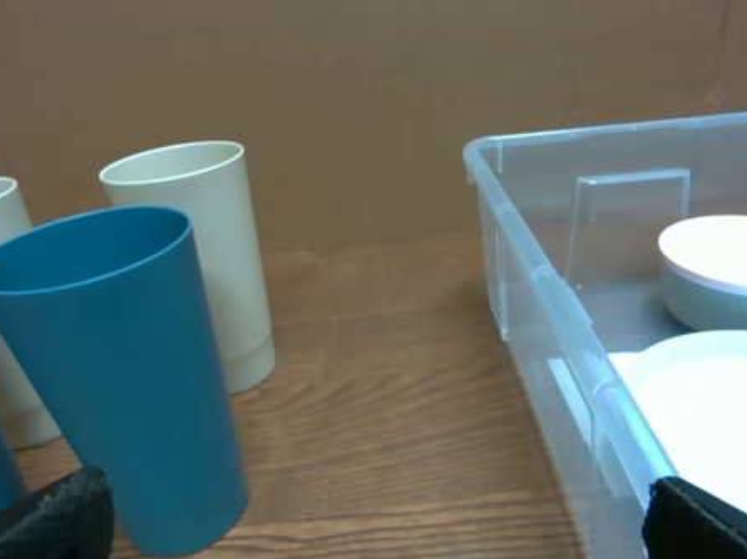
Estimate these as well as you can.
**If the camera pans right, does the blue cup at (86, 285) leave the frame earlier or later than whatever is at the centre right now?**
earlier

**If you guide a person sharing the camera's view toward the container at (588, 186) by clock directions, with 12 straight ahead, is it closer to 9 o'clock or 3 o'clock?**
3 o'clock

**If this photo were flipped top-to-bottom, on which side of centre would the blue cup be: right or left?**
left

